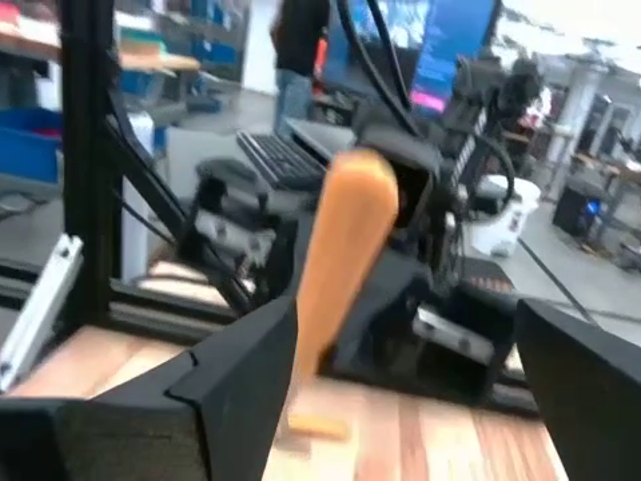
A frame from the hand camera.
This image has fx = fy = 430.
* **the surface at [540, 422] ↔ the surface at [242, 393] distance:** 52.9 centimetres.
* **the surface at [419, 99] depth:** 95.0 centimetres.
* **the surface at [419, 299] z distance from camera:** 20.5 centimetres.
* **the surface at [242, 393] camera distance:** 7.4 centimetres.
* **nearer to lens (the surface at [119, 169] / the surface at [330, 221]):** The surface at [330, 221].
